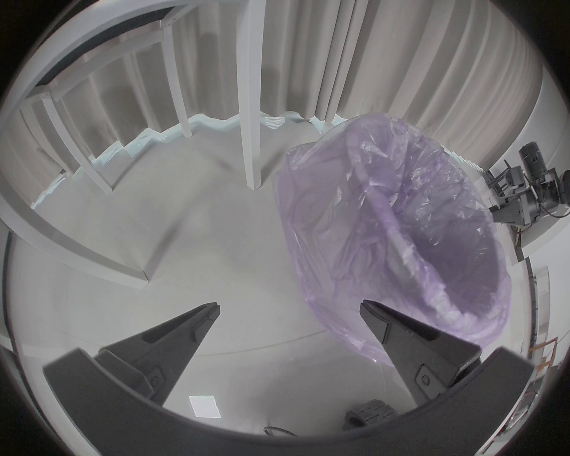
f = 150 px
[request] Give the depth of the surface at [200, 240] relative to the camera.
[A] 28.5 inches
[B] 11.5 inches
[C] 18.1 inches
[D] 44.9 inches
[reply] B
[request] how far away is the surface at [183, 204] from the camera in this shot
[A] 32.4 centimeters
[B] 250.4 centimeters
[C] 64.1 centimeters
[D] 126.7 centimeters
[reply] A
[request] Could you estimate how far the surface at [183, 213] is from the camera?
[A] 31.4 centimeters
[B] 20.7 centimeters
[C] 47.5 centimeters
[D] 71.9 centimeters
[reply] A
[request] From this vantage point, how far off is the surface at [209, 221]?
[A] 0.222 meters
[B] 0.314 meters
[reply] B
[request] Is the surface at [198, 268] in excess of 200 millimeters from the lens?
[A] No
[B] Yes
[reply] B
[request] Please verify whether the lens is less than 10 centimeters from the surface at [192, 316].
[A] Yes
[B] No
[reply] A
